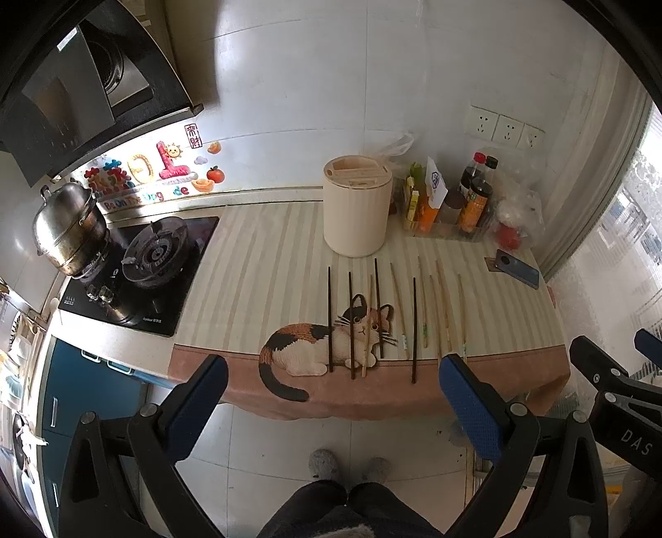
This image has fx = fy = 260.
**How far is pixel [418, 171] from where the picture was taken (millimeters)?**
Depth: 588 millimeters.

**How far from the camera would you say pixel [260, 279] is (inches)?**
Around 23.4 inches.

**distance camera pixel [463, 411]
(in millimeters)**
Its depth is about 87 millimeters.

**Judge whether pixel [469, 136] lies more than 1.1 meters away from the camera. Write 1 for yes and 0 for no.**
0

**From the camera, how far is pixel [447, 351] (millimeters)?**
Somewhere near 482 millimeters.

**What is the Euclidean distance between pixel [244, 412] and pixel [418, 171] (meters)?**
Around 1.281 meters, point to point.

